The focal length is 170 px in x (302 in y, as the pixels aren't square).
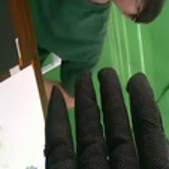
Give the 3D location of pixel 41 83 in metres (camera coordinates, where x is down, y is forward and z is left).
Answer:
(-0.001, 0.495, 0.119)

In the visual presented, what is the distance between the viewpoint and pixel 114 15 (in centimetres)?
136.6

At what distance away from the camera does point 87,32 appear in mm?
775

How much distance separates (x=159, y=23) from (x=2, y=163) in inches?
53.93

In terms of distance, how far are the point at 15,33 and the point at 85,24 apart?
41.6 centimetres

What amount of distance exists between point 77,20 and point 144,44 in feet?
2.691

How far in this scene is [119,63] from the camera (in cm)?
138.5

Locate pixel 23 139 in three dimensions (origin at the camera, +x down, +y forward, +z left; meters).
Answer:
(0.061, 0.344, 0.118)

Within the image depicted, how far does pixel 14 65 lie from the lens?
35.9cm

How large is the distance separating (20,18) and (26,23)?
3.2cm

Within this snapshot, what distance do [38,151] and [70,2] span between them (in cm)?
43.5

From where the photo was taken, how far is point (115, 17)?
4.482ft

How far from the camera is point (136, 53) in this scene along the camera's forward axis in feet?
4.503

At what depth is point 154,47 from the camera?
54.10 inches

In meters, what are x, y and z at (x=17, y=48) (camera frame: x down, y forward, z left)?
(-0.042, 0.384, 0.140)

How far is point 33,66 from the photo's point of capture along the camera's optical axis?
45.6 cm

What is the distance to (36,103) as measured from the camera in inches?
17.35

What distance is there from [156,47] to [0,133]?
4.389 ft
